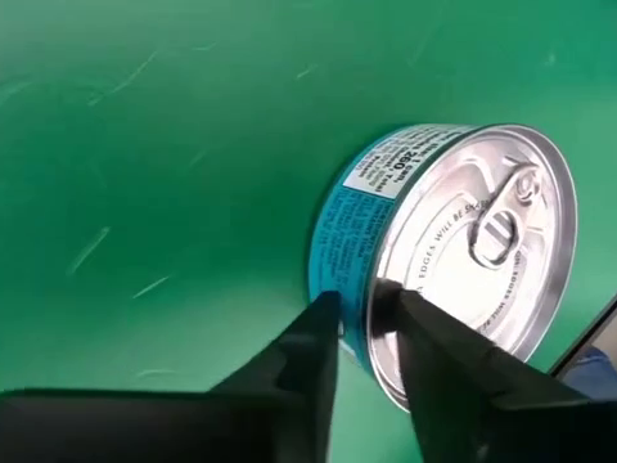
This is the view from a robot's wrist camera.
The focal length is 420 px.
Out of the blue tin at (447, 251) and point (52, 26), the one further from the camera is the blue tin at (447, 251).
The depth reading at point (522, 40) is 6 inches.
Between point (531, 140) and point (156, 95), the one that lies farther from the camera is point (531, 140).
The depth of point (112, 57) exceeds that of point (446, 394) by 1 inch.
